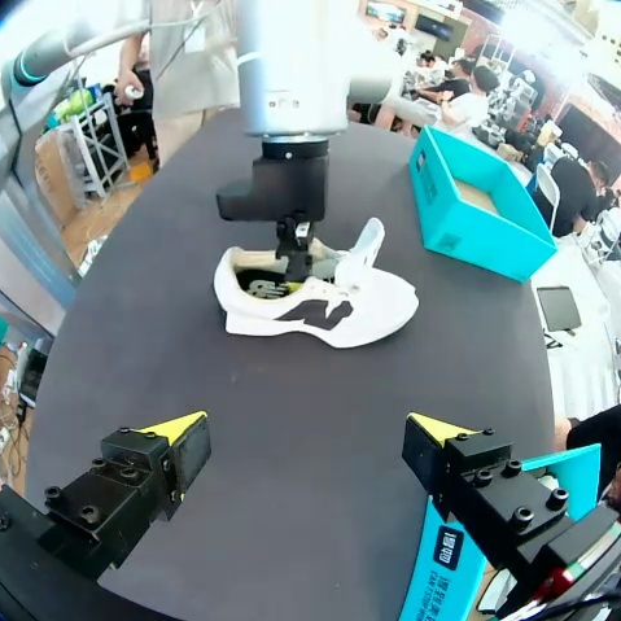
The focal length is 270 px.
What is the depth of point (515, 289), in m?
0.501
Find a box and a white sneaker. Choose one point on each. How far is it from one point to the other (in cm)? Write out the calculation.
Box: at (480, 219), depth ≈ 40.1 cm
White sneaker: at (350, 304), depth ≈ 34.4 cm
Gap across the image ≈ 30.5 cm
Depth gap = 40.1 - 34.4 = 5.7 cm
Total distance = √(gap across the image² + depth gap²) = √(30.5² + 5.7²) = 31.0 cm
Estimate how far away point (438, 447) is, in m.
0.077
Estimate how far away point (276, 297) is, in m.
0.364
